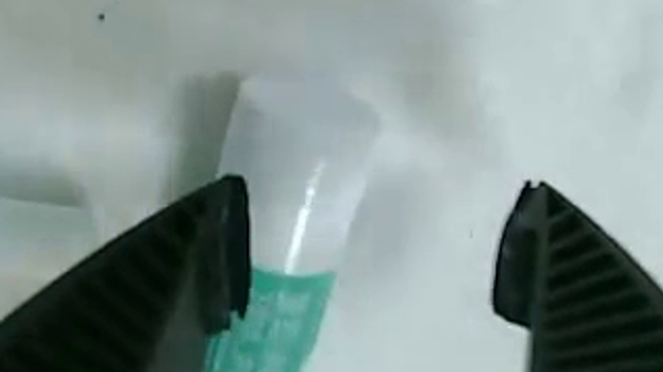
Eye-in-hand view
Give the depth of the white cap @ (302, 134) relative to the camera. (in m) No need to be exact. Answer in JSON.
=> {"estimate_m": 0.13}
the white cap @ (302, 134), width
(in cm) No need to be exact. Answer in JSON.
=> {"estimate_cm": 2}
